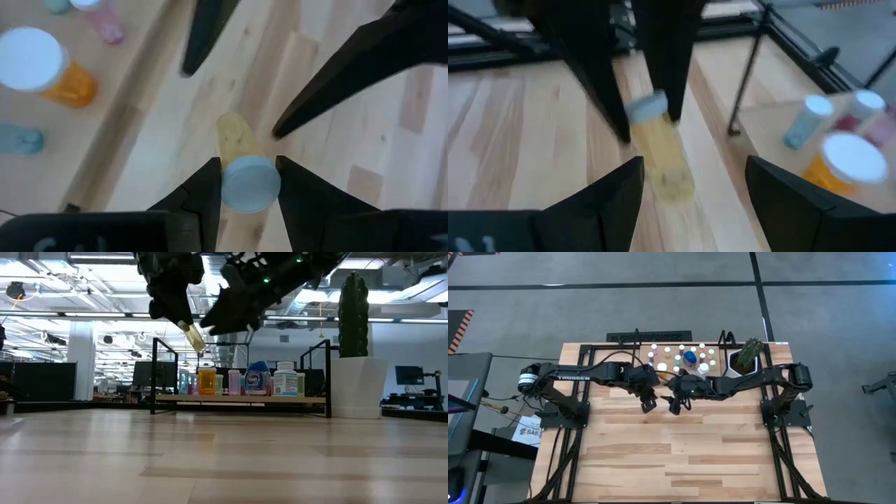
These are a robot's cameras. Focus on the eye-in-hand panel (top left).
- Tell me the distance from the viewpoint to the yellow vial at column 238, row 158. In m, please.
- It's 0.095 m away.
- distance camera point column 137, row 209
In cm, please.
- I'd estimate 25.1 cm.
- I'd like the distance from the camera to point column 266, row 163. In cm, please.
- 9.1 cm or so.
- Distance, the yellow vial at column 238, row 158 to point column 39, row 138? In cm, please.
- About 20.4 cm, straight-line.
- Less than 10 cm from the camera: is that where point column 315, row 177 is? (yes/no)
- Yes.
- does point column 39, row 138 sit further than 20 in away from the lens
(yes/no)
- No.
